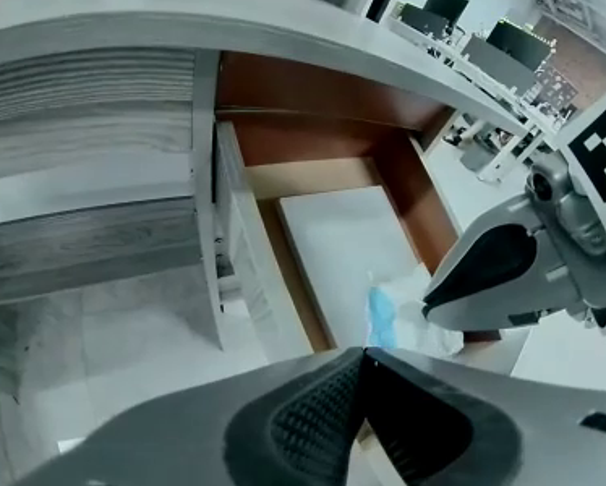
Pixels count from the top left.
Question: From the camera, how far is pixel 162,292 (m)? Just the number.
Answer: 0.737

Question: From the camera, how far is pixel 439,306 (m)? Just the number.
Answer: 0.145

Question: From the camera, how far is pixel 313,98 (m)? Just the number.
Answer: 0.155

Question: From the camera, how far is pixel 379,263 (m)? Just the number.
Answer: 0.205

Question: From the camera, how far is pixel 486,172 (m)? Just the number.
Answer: 1.768

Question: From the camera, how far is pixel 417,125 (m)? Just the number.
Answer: 0.211

